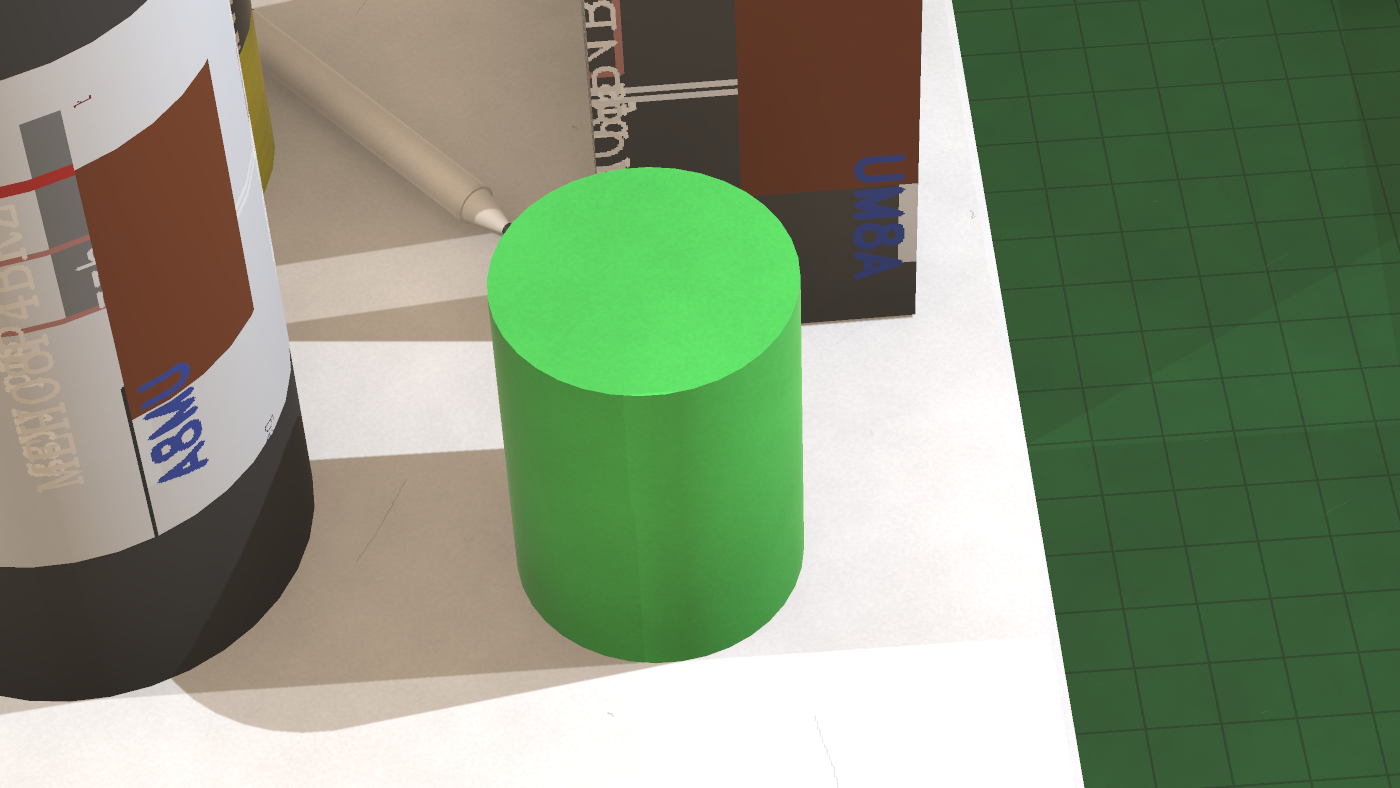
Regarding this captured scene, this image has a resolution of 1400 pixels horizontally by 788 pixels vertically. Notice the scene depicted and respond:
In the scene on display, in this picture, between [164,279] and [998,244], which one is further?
[998,244]

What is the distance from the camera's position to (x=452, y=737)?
2.115 ft

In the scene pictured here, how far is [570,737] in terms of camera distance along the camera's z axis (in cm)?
64.4

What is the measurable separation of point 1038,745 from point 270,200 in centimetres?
20.9

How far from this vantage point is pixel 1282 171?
5.943ft

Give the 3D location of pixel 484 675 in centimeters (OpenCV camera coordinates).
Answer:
(-4.0, 5.2, 65.4)

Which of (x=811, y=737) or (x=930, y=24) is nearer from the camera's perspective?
(x=811, y=737)

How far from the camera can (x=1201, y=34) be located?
1.881m

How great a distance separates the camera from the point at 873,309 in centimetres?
70.7

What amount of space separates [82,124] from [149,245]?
1.30 inches

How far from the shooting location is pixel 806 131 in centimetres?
66.8

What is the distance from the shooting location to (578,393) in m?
0.601

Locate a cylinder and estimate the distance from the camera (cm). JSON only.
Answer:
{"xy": [651, 410], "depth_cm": 60.1}

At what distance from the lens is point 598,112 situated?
2.167 ft

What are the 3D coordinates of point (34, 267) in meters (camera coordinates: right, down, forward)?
(-0.108, -0.020, 0.568)

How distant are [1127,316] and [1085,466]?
0.101 m

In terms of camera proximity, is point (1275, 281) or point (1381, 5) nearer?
point (1275, 281)

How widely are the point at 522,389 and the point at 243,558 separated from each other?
72 millimetres
